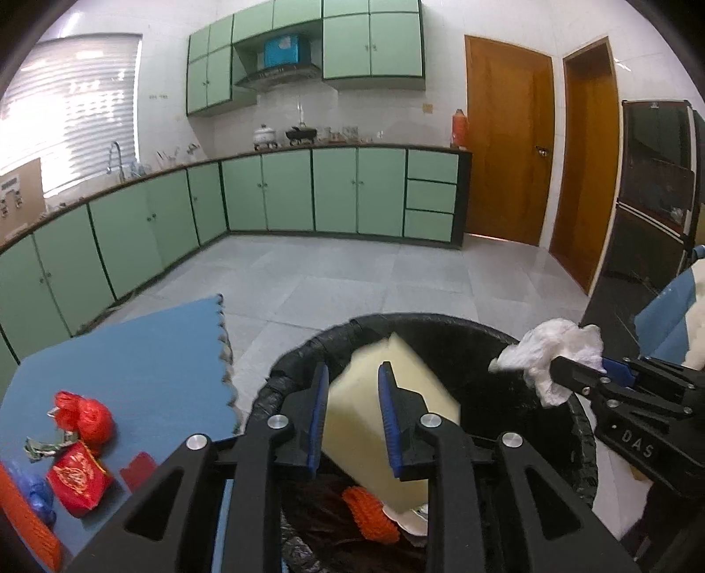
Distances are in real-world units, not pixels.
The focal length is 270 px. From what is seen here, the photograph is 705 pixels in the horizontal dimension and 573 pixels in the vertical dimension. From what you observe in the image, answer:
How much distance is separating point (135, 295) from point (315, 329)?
1310 mm

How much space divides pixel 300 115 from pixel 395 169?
1113 mm

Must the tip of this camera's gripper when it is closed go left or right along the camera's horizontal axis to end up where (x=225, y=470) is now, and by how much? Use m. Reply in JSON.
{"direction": "left", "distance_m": 0.038}

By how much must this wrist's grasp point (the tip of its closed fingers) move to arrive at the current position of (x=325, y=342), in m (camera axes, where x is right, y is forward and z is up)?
(-0.028, 0.146, -0.008)

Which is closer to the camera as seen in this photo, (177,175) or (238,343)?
(238,343)

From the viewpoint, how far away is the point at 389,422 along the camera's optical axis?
8.2cm

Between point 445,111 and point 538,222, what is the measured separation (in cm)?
125.4

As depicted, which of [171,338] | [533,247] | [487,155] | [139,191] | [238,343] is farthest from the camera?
[533,247]

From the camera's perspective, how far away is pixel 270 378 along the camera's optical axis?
0.236m

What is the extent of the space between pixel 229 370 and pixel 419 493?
0.233 metres

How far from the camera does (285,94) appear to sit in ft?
6.111

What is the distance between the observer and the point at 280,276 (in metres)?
1.521

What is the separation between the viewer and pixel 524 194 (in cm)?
184.3

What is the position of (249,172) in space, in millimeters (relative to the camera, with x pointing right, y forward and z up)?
(-827, 1882, 1034)

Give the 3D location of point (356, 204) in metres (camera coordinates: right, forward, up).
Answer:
(0.024, 1.845, 0.690)

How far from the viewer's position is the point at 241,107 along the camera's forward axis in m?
1.980

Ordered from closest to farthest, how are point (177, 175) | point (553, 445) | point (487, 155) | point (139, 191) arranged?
point (553, 445) < point (139, 191) < point (177, 175) < point (487, 155)

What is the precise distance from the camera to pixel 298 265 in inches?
64.23

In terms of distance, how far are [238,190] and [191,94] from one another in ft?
3.924

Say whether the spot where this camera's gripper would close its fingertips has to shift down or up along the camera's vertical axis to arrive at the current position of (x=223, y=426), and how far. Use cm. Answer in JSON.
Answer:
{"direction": "down", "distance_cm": 7.7}

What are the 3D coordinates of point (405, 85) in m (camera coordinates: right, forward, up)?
(0.398, 1.549, 1.643)

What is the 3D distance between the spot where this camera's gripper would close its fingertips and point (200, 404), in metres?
0.189

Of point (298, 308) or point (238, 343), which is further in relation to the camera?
point (298, 308)

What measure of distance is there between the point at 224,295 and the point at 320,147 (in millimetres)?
1192

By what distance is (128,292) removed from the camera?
1287 mm

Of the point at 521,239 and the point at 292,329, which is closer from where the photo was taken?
the point at 292,329

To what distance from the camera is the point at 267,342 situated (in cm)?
103.8
